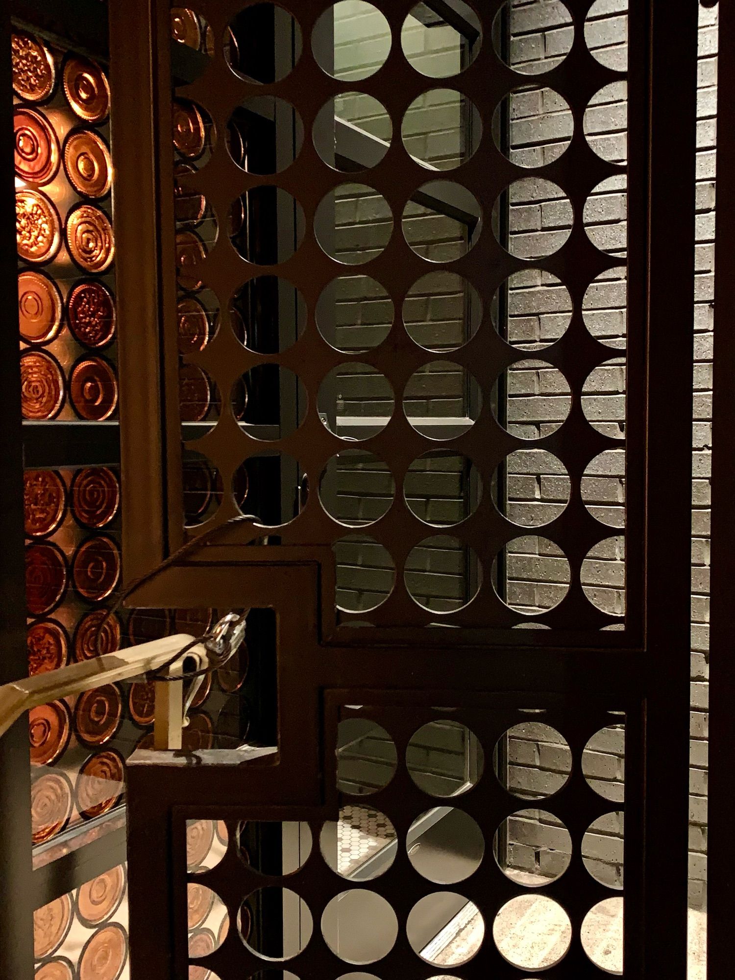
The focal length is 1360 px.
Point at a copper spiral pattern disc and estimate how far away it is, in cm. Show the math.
Position in the image: (34, 147)
Endpoints: (26, 109), (42, 183)
Size in pixels = sqrt((42 - 26)^2 + (183 - 109)^2) = 76 px
Actual size: about 10.5 cm
Distance from the camera = focal length * actual size / size in pixels = 1360 * 10.5 / 76 = 187.9 cm
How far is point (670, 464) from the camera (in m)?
1.420
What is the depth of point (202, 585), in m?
1.475
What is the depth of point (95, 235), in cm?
199.2
